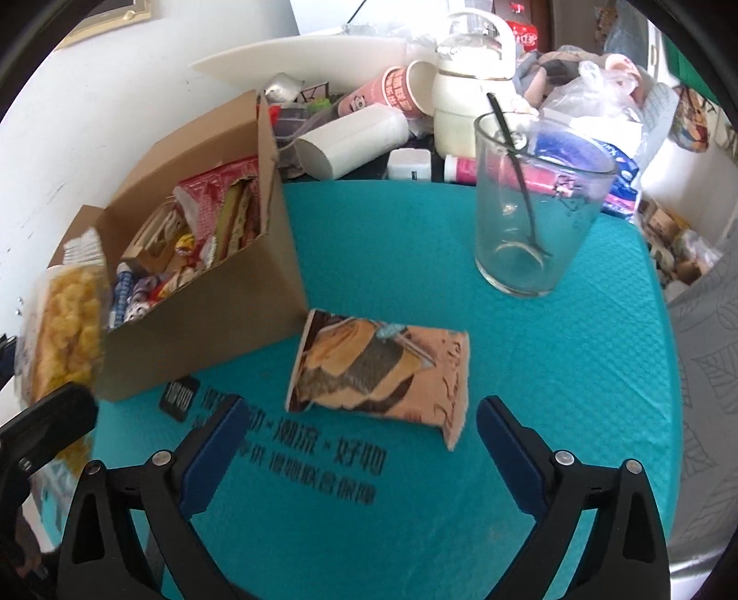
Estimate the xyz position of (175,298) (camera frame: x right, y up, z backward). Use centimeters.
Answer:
(-9.5, 0.9, -12.1)

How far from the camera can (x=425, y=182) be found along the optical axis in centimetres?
26.2

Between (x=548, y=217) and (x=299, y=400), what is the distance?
16.6 cm

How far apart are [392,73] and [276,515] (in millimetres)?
469

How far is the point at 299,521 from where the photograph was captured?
0.415ft

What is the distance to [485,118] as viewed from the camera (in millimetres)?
126

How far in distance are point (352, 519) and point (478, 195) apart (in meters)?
0.203

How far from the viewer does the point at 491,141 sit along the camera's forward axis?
0.356ft

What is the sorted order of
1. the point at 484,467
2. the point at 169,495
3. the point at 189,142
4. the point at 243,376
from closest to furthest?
1. the point at 169,495
2. the point at 484,467
3. the point at 243,376
4. the point at 189,142

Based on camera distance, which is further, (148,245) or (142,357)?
(148,245)

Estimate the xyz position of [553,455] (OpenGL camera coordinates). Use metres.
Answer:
(0.057, -0.042, -0.063)

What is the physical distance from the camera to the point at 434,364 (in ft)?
0.472

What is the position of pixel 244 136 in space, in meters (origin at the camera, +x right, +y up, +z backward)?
(-0.135, 0.202, -0.255)

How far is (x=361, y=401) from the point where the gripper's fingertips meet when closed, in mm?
13

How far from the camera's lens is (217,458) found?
0.251 ft

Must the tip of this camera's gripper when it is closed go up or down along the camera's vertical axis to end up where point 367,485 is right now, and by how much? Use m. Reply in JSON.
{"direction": "down", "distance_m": 0.056}

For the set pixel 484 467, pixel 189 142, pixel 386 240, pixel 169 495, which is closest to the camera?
pixel 169 495

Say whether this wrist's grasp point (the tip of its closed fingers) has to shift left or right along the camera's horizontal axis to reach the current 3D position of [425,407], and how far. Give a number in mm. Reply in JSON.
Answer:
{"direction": "right", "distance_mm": 30}

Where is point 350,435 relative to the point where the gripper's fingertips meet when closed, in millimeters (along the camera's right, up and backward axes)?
(-8, -32, -22)

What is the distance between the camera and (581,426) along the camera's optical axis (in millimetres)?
124

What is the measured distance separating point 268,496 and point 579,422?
0.192 m

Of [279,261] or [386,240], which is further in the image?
[386,240]

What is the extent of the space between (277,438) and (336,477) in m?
0.044

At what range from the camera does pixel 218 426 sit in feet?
0.271

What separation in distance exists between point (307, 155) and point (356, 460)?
12.30 inches

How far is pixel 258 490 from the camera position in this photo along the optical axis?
0.139 meters

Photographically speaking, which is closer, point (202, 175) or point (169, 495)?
point (169, 495)
